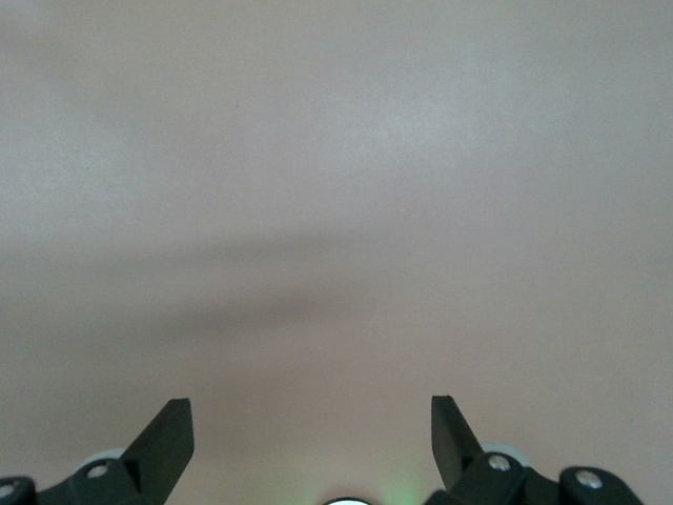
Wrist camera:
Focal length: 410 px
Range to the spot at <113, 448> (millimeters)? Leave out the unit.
702
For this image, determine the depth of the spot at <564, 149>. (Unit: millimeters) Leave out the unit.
585
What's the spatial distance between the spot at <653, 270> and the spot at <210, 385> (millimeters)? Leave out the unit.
724
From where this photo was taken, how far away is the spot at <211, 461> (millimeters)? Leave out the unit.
704
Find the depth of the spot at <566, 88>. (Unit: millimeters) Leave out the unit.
568
